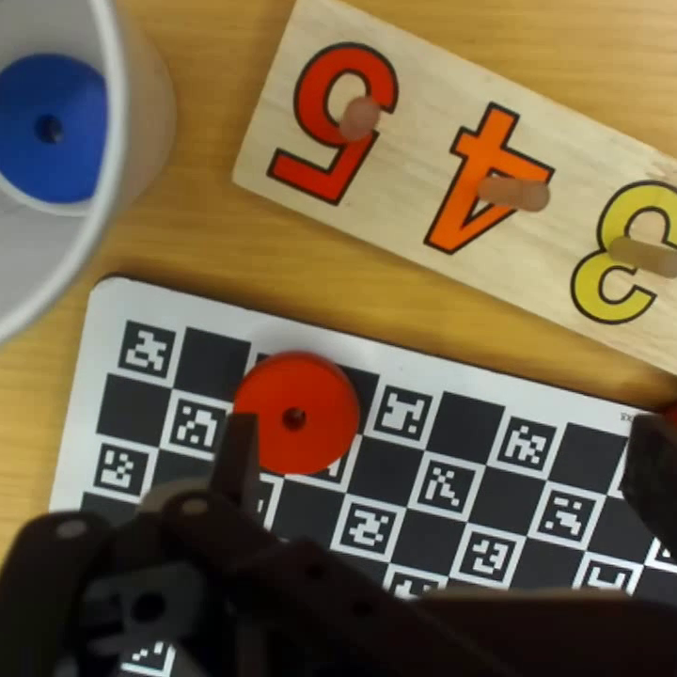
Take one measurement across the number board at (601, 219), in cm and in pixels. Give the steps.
Real size ≈ 5.3 cm
Opposite edges: (553, 323), (638, 142)
Size in pixels = √((638 − 553)² + (323 − 142)²) = 200 px
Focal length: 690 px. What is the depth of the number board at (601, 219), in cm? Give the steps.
Distance from the camera = focal length × real size / size in pixels = 690 × 5.3 / 200 = 18.3 cm
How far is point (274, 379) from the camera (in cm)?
20.0
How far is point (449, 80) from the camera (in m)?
0.18
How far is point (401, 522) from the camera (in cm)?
22.0
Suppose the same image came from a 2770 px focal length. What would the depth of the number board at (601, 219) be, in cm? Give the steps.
Distance from the camera = focal length × real size / size in pixels = 2770 × 5.3 / 200 = 73.4 cm
